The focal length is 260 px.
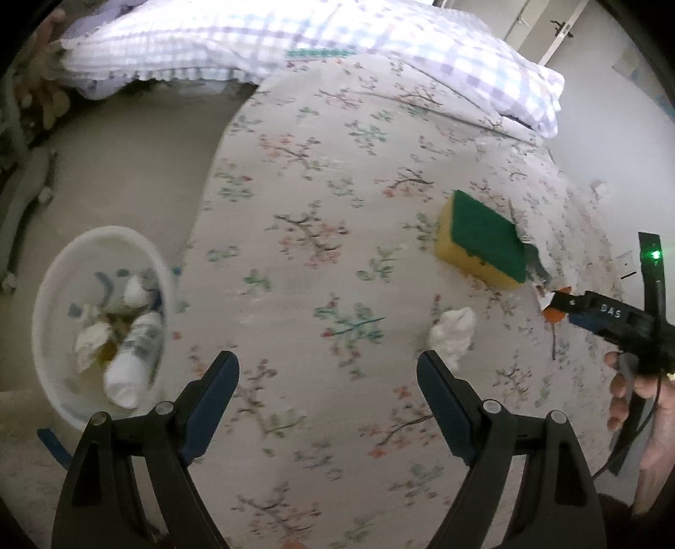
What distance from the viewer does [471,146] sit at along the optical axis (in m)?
0.244

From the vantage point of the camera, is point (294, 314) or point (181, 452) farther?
point (294, 314)

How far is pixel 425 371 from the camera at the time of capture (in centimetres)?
9.7

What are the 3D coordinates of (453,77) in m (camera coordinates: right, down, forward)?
(0.155, -0.261, 0.219)

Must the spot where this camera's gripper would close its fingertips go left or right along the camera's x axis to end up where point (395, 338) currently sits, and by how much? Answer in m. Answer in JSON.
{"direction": "right", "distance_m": 0.043}

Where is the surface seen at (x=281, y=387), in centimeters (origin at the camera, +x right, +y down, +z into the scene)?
(-2.9, 6.1, 14.4)

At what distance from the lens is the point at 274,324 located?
156mm

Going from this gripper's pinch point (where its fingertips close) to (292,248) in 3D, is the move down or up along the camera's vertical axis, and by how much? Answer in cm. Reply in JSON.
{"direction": "up", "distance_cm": 5.9}

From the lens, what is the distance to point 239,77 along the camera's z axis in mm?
360

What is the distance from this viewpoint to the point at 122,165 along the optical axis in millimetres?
504

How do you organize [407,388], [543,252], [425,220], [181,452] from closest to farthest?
[181,452] → [407,388] → [425,220] → [543,252]

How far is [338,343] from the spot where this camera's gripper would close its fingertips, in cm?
2.8

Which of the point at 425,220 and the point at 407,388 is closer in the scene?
the point at 407,388

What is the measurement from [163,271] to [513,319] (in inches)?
11.65

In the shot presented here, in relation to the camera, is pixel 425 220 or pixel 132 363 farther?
pixel 425 220

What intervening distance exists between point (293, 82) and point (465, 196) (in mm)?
227

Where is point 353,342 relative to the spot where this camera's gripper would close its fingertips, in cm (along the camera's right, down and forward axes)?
(1.5, 0.2, 2.9)

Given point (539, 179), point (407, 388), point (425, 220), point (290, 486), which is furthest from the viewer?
point (539, 179)

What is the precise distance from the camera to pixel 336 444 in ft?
0.449

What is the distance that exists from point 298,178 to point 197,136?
0.613 m

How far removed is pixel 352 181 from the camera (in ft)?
0.661

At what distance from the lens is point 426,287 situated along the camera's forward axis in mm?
182

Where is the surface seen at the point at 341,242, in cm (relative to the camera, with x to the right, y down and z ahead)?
(0.8, -3.0, 18.1)

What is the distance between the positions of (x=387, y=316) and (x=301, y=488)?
127 mm

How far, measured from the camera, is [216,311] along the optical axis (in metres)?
0.153

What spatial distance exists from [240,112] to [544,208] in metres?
0.412

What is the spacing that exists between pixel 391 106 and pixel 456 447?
0.334 meters
